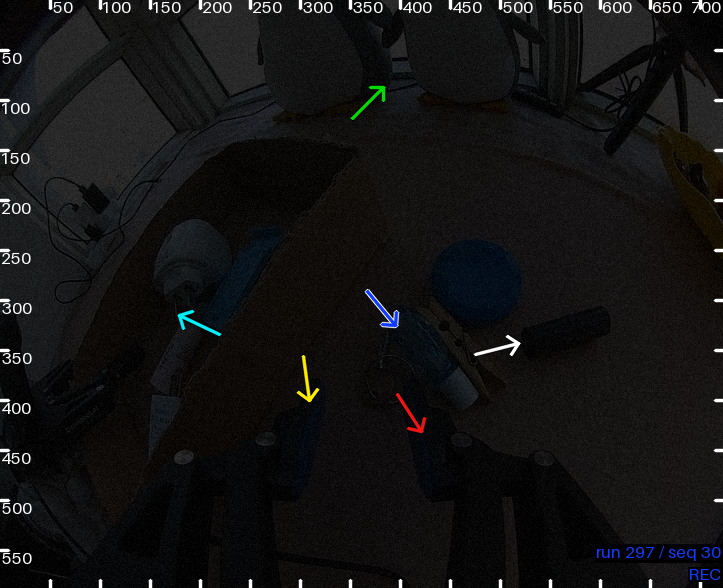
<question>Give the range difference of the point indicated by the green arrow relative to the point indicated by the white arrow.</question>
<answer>12.9 centimeters</answer>
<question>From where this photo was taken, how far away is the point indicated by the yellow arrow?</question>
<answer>9.9 centimeters</answer>
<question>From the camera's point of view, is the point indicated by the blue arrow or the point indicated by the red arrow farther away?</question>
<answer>the point indicated by the blue arrow</answer>
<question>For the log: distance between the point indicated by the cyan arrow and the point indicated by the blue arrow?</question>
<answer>13.7 centimeters</answer>
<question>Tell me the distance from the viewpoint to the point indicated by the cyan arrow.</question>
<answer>15.3 centimeters</answer>
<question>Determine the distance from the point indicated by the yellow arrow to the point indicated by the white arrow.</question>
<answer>10.5 centimeters</answer>
